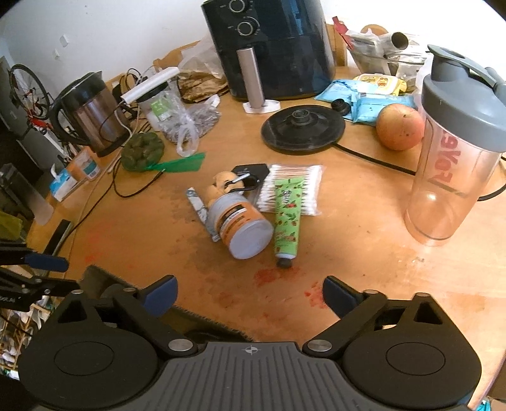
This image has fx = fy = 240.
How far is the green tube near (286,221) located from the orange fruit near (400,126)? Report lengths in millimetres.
211

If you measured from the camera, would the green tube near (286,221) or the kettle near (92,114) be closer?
green tube

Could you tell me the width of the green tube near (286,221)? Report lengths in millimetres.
27

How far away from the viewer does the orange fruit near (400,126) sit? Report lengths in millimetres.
260

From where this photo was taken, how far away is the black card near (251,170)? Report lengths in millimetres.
322

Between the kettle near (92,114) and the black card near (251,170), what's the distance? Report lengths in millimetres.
458

